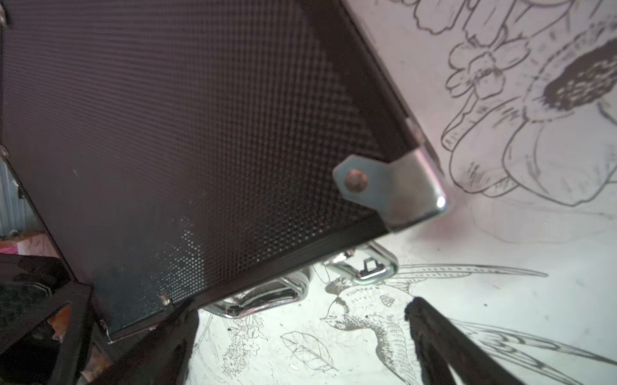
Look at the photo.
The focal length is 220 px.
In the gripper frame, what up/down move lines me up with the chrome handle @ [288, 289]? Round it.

Down 2 in.

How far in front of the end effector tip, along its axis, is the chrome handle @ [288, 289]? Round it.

Around 2 in.

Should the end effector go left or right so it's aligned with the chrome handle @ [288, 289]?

Left.

